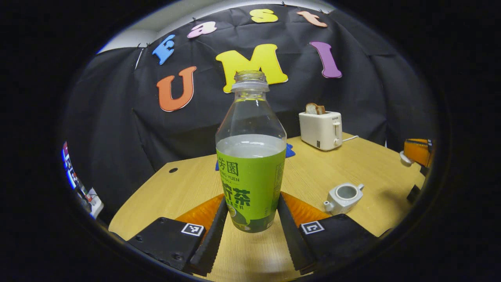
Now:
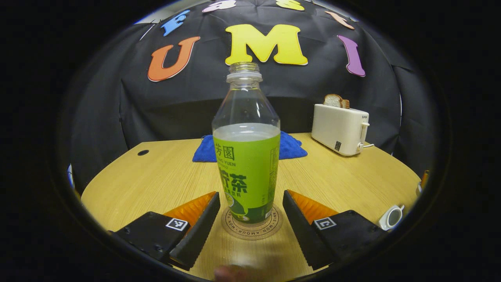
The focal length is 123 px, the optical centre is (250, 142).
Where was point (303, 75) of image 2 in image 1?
[286, 91]
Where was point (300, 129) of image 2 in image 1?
[291, 135]
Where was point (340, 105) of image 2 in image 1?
[317, 111]
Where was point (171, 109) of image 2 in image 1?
[188, 133]
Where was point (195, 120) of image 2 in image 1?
[210, 140]
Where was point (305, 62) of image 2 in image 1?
[286, 79]
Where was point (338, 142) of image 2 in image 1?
[318, 141]
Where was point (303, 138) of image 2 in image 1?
[295, 141]
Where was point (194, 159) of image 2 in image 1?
[217, 168]
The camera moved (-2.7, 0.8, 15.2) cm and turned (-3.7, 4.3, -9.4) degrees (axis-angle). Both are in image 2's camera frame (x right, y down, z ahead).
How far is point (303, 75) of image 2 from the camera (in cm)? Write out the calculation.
Same point in image 1: (286, 91)
Lens distortion: too large to triangulate
Depth by eye ≈ 39.3 cm
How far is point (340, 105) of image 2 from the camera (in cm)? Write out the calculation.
Same point in image 1: (317, 111)
Lens distortion: too large to triangulate
Depth by eye ≈ 30.1 cm
